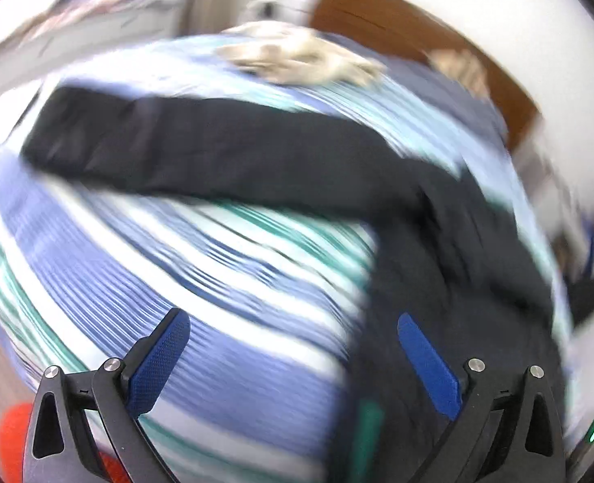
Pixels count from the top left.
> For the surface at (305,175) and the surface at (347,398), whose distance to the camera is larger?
surface at (305,175)
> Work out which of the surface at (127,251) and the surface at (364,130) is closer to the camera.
surface at (127,251)
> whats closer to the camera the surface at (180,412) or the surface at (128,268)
surface at (180,412)
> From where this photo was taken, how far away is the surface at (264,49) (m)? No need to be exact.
0.41
